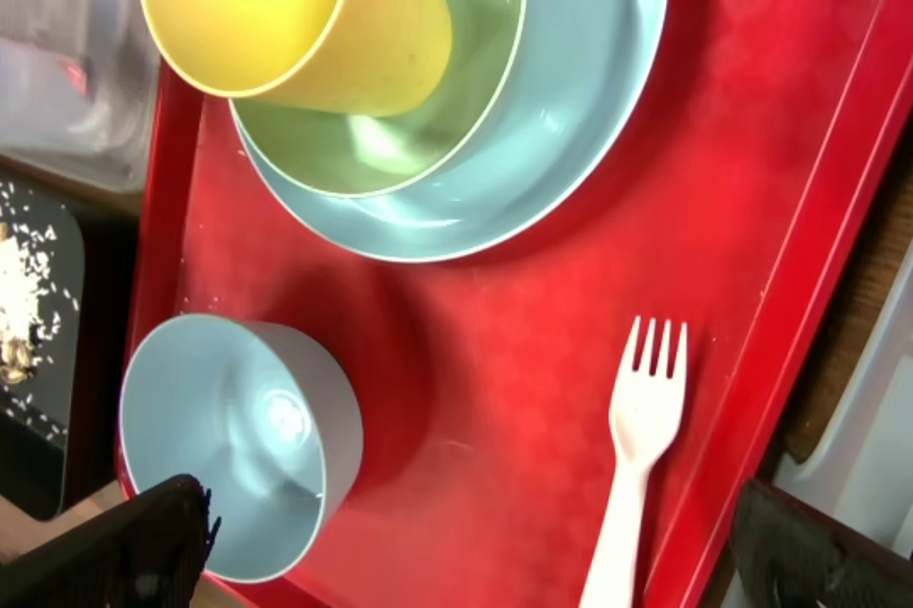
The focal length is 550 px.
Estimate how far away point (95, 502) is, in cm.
34.8
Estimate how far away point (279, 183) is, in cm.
23.8
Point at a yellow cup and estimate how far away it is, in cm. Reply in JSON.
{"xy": [332, 56], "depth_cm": 14.6}
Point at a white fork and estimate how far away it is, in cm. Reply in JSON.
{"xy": [648, 394], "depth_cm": 20.2}
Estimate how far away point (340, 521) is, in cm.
27.1
